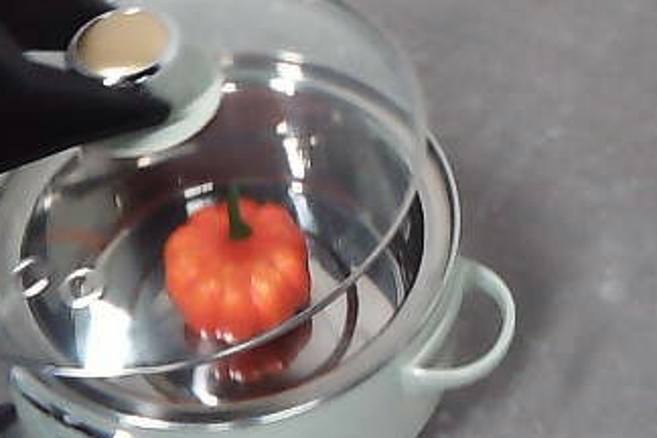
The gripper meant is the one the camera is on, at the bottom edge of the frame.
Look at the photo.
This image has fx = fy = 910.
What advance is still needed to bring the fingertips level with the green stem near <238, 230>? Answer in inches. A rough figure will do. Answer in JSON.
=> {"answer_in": 13}
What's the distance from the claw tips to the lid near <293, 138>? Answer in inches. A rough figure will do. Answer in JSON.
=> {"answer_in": 16}
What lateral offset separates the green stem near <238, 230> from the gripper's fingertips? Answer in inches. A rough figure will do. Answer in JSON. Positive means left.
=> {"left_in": 2}
